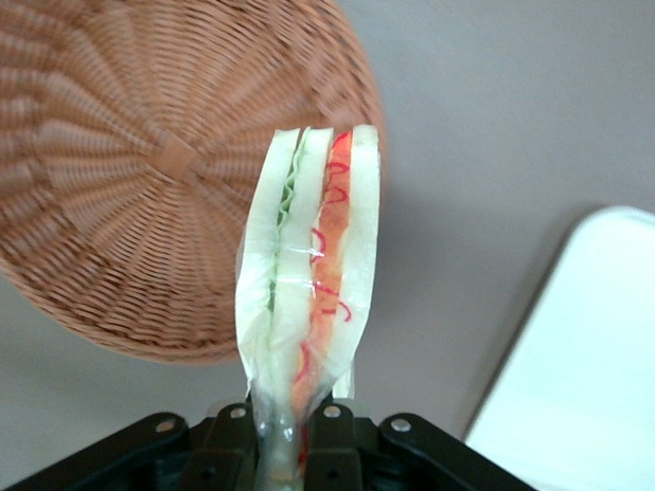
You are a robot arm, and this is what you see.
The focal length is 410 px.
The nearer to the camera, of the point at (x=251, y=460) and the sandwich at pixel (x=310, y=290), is the point at (x=251, y=460).
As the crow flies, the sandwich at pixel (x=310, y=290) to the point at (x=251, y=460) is 2.0 inches.
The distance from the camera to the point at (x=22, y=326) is 14.5 inches.
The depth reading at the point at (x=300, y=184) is 5.9 inches.
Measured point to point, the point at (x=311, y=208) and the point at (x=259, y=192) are 0.9 inches apart.
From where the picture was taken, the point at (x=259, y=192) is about 5.9 inches away.
